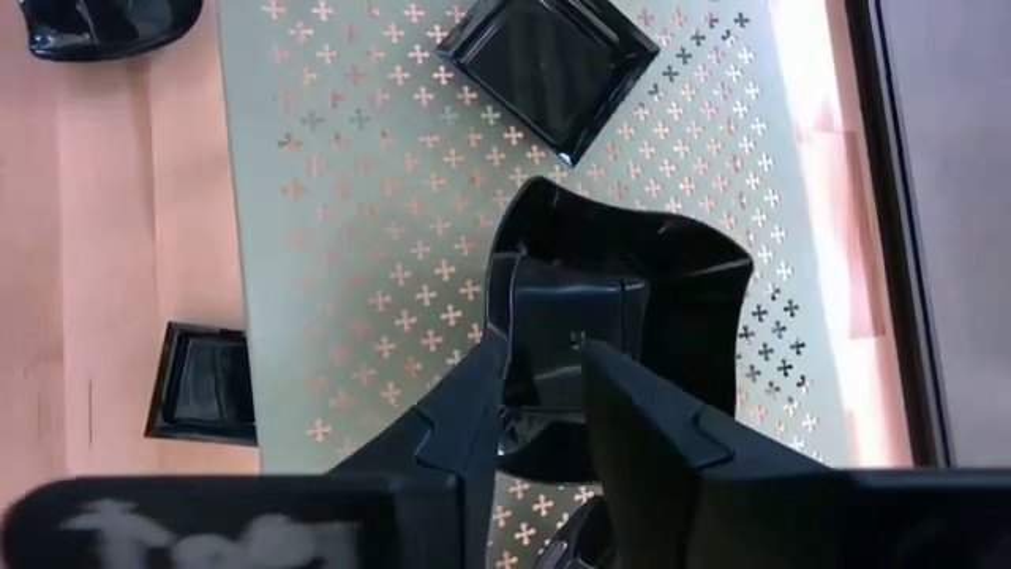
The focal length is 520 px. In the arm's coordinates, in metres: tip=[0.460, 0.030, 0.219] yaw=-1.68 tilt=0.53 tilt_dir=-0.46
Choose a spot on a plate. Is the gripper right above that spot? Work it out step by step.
Plate: pixel (694, 301)
Spot straight below the gripper: (489, 364)
Gap right in the image ≈ 0.070 m
Gap up in the image ≈ 0.022 m
Image right, in the arm's axes = (cos(yaw), sin(yaw)) = (cos(-1.68), sin(-1.68)) = (-0.109, -0.994)
Image up, in the arm's axes = (-sin(yaw), cos(yaw)) = (0.994, -0.109)
Move = gap right * image right + gap up * image up = 0.070 * (-0.109, -0.994) + 0.022 * (0.994, -0.109) = (0.014, -0.072) m
Goal = tip + move = (0.460, 0.030) + (0.014, -0.072) = (0.474, -0.042) m
Distance to move = sqrt(0.014^2 + (-0.072)^2) = 0.073 m
Lined up (within 0.02 m)? 0.073 >= 0.02, so no
